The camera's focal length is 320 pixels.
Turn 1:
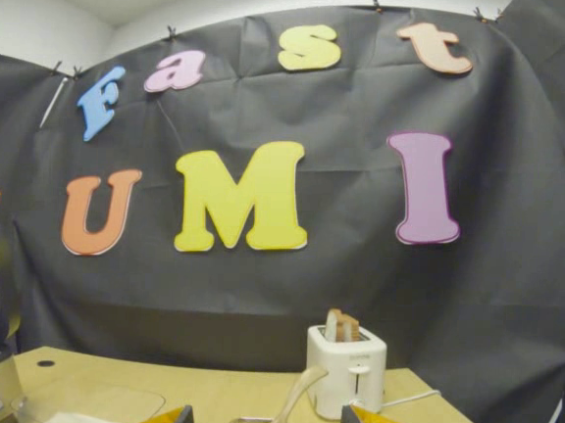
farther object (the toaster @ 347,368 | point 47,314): Point 47,314
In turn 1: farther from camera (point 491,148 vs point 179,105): Point 179,105
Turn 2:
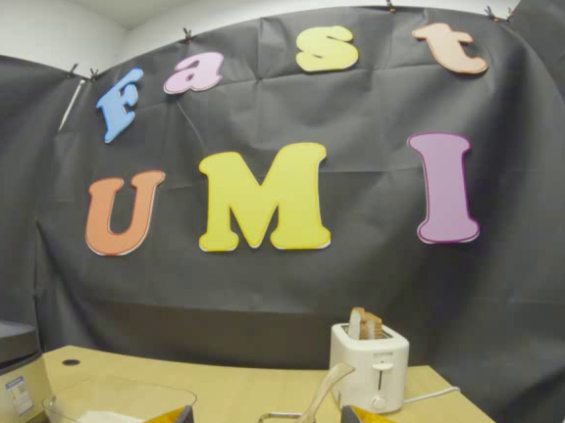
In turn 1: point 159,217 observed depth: 34.2in
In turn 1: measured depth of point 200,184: 33.8in
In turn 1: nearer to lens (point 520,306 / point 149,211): Point 520,306
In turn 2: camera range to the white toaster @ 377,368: 17.9in
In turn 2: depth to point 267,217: 32.3in
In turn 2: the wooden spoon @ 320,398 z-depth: 12.8in
